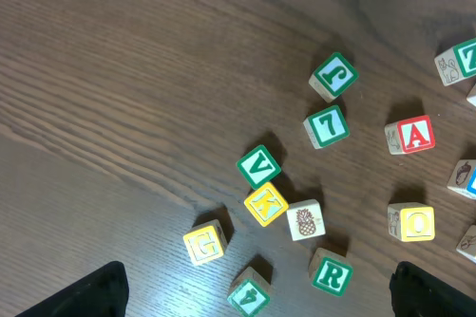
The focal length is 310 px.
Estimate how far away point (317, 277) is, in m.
0.277
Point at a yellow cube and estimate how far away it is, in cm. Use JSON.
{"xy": [266, 204], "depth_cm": 27.6}
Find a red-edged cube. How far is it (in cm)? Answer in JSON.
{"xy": [409, 133], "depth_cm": 27.1}
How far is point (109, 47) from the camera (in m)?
0.306
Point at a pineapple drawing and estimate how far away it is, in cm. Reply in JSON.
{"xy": [306, 223], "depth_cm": 27.6}
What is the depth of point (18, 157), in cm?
31.2
